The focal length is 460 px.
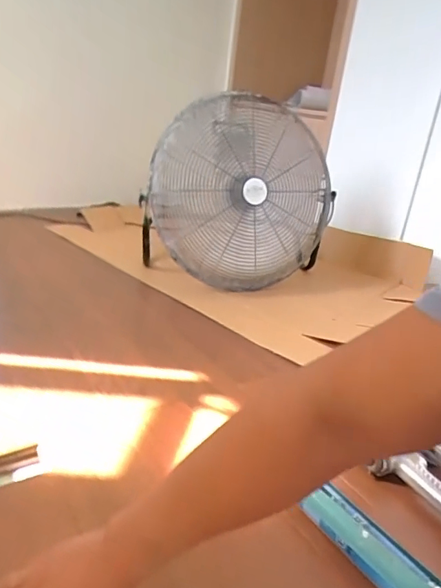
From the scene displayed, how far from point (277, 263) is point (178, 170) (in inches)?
14.70

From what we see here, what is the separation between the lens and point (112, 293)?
1203 millimetres

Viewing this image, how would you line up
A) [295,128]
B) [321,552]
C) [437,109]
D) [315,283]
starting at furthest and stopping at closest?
[315,283], [295,128], [437,109], [321,552]

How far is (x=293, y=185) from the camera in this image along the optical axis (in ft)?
4.23

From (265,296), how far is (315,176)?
362 mm

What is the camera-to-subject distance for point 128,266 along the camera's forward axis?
1.35 m

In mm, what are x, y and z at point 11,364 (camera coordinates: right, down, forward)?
(-381, 129, 842)

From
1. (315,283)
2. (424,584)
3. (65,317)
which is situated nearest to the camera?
(424,584)

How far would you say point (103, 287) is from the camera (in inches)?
49.04

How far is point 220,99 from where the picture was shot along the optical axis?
128.4 cm

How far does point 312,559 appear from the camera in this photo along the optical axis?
1.748 ft

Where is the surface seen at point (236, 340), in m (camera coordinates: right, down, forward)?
(0.037, 0.103, 1.030)

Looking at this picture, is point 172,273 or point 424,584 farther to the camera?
point 172,273

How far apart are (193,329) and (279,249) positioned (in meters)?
0.36

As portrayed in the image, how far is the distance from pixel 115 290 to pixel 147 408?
1.662 feet

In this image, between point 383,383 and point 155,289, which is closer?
point 383,383

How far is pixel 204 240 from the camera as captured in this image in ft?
3.94

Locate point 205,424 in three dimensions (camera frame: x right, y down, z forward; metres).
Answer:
(-0.024, 0.204, 0.723)

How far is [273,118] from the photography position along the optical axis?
4.131 feet

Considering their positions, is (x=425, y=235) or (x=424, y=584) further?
(x=425, y=235)

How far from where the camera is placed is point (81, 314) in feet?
3.49

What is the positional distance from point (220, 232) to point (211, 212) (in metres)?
0.06

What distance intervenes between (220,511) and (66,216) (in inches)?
58.43
